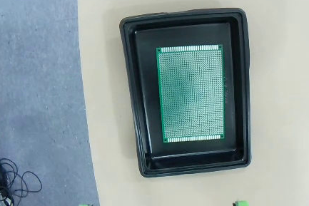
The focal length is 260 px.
How far is the pale green gridded board @ x=192, y=95 from me, looking through this camera?
Approx. 311 millimeters

How long is the pale green gridded board @ x=192, y=95 in actual size?
Approx. 119 millimeters

In the real world, how wide is the pale green gridded board @ x=192, y=95?
Approx. 80 millimeters

